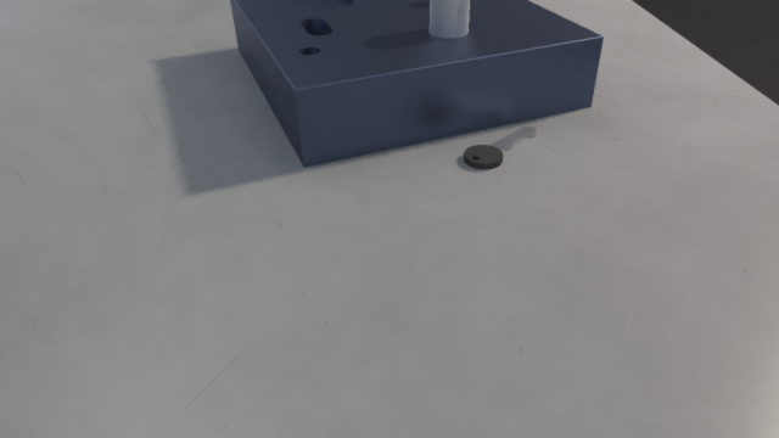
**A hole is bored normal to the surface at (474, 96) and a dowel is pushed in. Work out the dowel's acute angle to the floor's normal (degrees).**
90°

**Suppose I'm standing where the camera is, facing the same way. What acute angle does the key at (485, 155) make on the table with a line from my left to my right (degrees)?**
52°

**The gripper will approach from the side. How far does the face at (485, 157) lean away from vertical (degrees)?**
89°

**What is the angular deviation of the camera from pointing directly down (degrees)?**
55°

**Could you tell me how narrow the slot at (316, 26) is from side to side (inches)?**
0.6 inches

